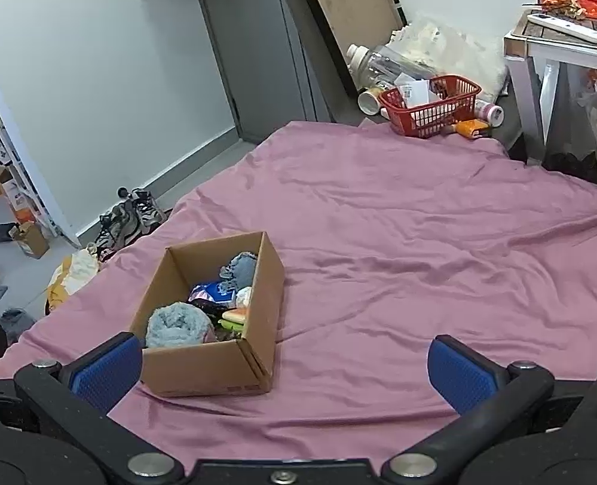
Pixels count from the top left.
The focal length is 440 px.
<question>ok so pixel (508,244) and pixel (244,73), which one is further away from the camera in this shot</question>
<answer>Pixel (244,73).</answer>
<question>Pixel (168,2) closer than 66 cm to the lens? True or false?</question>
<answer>False.</answer>
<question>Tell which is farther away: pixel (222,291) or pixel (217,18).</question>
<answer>Pixel (217,18).</answer>
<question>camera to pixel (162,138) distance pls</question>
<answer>175 cm.</answer>
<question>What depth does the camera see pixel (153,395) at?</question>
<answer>52 cm.</answer>
